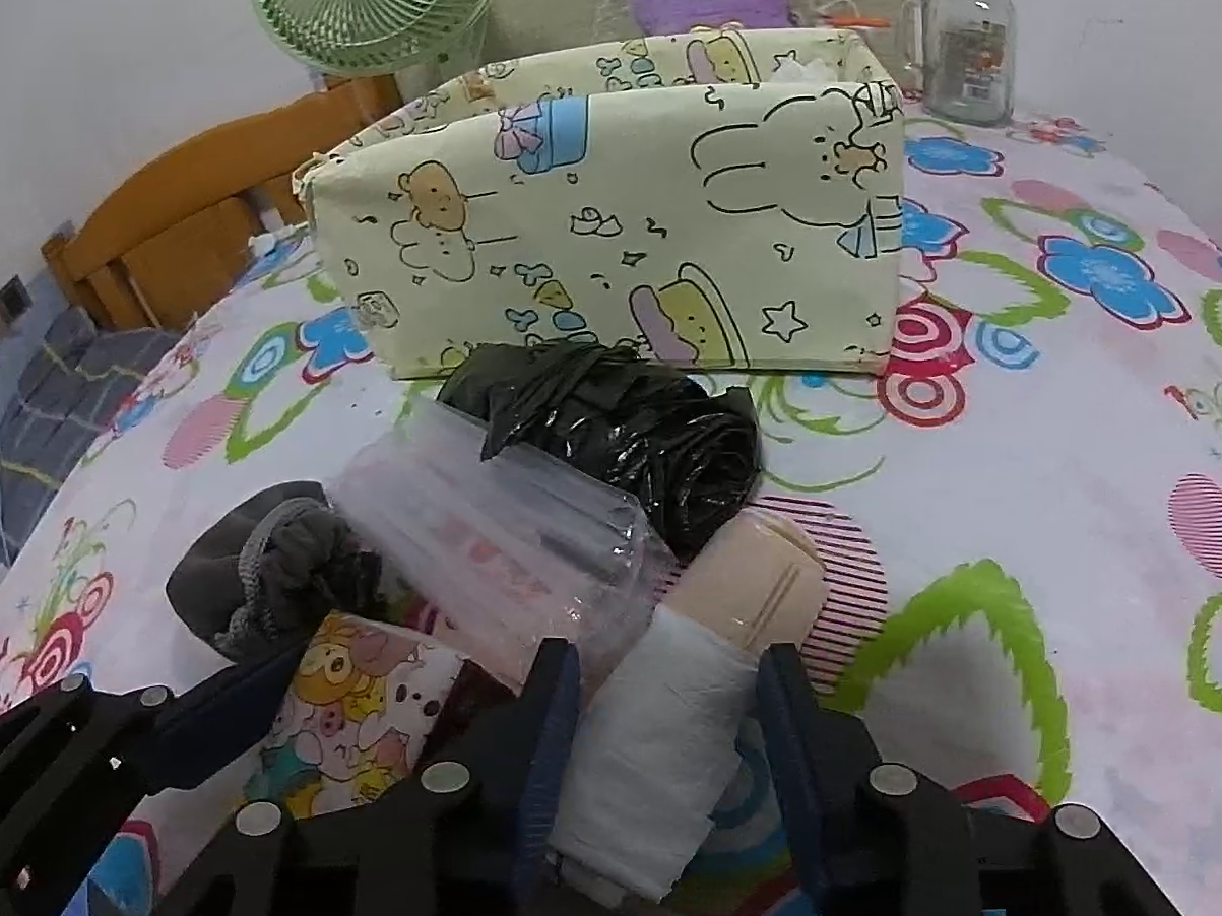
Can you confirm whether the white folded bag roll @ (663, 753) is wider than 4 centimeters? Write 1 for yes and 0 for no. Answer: 0
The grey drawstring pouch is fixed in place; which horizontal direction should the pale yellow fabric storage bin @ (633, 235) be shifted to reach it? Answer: left
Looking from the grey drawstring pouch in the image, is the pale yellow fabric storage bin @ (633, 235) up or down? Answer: up
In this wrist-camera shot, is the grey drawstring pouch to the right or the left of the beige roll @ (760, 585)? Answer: left
